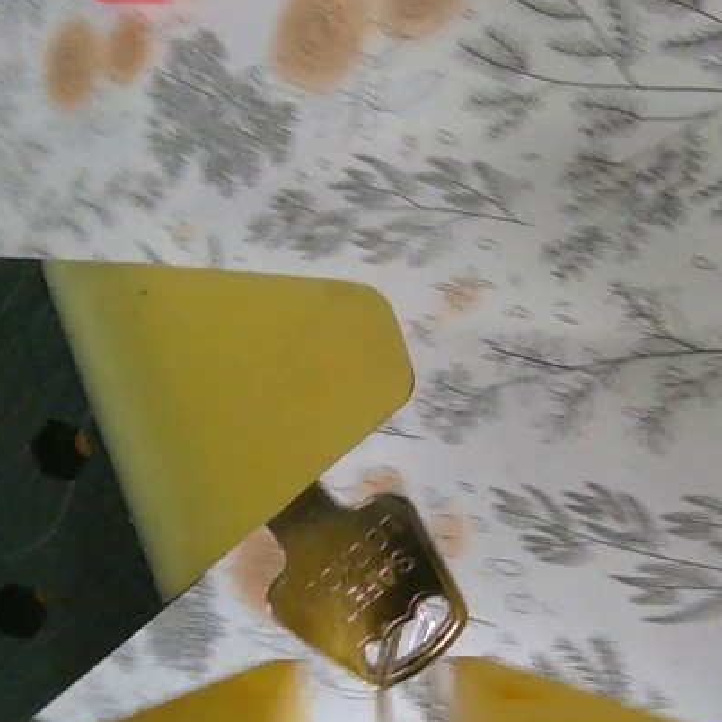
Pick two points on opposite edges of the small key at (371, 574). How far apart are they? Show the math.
Real size ≈ 2.3 cm
Endpoints: (282, 624), (430, 542)
Size in the image = sqrt((430 - 282)^2 + (624 - 542)^2) = 169 px
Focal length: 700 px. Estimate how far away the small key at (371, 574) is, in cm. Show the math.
Distance from the camera = focal length * real size / size in the image = 700 * 2.3 / 169 = 9.5 cm
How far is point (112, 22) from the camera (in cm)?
30.5
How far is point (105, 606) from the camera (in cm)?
6.9
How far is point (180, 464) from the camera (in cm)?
6.9
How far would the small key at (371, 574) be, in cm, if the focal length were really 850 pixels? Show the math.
Distance from the camera = focal length * real size / size in the image = 850 * 2.3 / 169 = 11.6 cm
